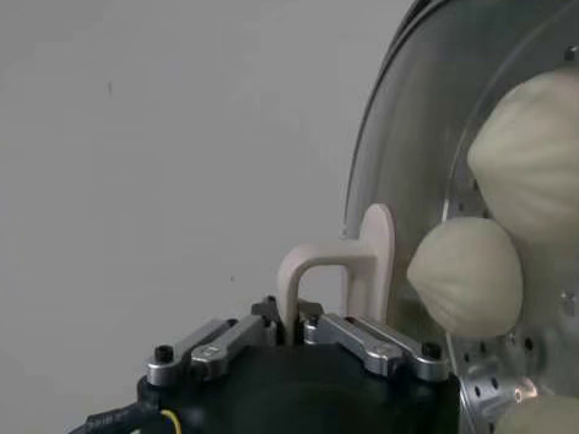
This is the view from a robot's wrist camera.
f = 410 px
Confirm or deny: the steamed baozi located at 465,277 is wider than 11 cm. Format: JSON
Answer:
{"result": false}
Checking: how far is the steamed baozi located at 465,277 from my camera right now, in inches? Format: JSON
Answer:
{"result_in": 9.1}
